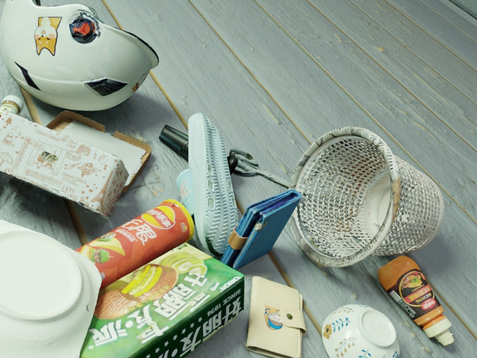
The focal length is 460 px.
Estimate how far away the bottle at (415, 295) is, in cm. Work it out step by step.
Opposite edges: (390, 261), (446, 345)
True span across the line of sight ≈ 16.6 cm
Apparent span = sqrt((446 - 390)^2 + (345 - 261)^2) = 101 px
Depth = focal length * true span / apparent span = 460 * 16.6 / 101 = 75.6 cm
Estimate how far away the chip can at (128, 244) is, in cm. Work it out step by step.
Opposite edges: (95, 265), (189, 213)
True span across the line of sight ≈ 14.8 cm
Apparent span = sqrt((189 - 95)^2 + (265 - 213)^2) = 107 px
Depth = focal length * true span / apparent span = 460 * 14.8 / 107 = 63.6 cm
